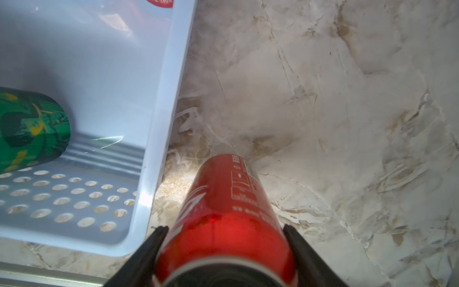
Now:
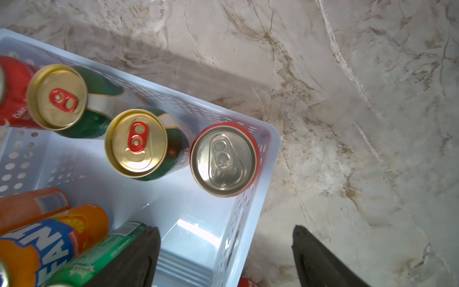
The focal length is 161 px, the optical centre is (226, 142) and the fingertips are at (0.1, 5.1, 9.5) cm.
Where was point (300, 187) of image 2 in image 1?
[277, 26]
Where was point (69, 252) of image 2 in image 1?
out of view
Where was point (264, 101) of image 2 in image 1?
out of view
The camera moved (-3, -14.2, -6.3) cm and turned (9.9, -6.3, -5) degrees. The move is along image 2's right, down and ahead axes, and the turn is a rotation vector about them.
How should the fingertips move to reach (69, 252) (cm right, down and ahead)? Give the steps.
Match in image 1: out of view, so can't triangulate
Estimated depth ≈ 18.0 cm
Right of the camera ≈ -17.6 cm
Down from the camera ≈ 11.5 cm
Offset = (right, down, depth) - fingertips = (-17.6, 11.5, 18.0) - (0.1, 5.1, 9.5) = (-17.7, 6.4, 8.5) cm
Would the fingertips close on that exact spot? no
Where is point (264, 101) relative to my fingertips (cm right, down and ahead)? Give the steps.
Match in image 1: out of view, so can't triangulate
Estimated depth ≈ 24.8 cm
Right of the camera ≈ 5.9 cm
Down from the camera ≈ -5.9 cm
Offset = (right, down, depth) - fingertips = (5.9, -5.9, 24.8) - (0.1, 5.1, 9.5) = (5.8, -11.0, 15.3) cm
Would the fingertips close on that exact spot? no
